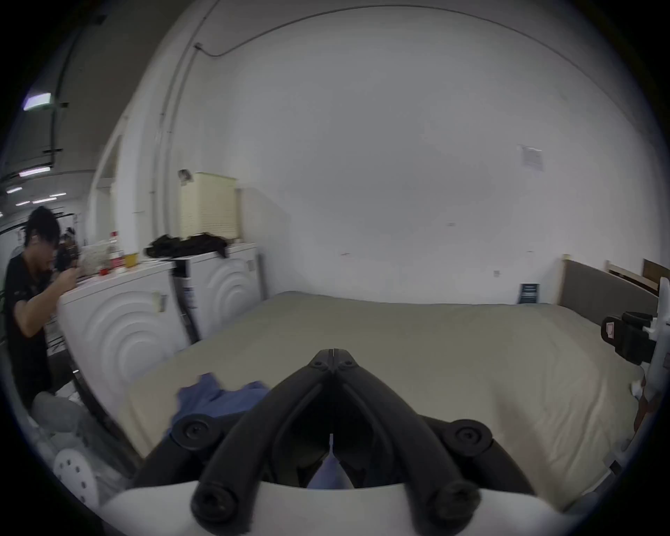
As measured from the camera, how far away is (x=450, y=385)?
17.62 inches

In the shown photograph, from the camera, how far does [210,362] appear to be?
565mm

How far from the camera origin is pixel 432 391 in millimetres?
441

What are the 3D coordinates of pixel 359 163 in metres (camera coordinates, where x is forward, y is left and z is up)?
(1.080, -0.143, 0.636)

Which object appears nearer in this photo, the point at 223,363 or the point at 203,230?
the point at 223,363

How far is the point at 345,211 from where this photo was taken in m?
1.171

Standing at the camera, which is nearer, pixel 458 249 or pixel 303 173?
pixel 458 249

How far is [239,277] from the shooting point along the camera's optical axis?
41.19 inches

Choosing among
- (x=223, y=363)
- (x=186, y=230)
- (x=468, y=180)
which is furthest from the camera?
(x=186, y=230)

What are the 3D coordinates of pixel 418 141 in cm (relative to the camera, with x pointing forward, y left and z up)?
(94.6, -48.9, 75.0)

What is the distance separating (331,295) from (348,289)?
0.127 meters

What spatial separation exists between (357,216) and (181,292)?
3.437 feet

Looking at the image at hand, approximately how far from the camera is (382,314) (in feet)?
3.157

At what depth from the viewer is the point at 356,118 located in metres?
1.016

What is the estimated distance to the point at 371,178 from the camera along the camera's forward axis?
1080 millimetres

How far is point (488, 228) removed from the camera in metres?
0.924

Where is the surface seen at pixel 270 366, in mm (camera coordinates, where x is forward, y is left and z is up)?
(584, 216, -322)

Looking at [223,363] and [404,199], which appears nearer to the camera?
[223,363]

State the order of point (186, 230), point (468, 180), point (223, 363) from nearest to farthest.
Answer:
point (223, 363), point (468, 180), point (186, 230)

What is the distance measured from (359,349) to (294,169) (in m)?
1.159

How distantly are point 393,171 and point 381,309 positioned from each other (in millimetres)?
790

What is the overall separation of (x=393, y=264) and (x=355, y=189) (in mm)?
506

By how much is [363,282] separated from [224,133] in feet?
5.726
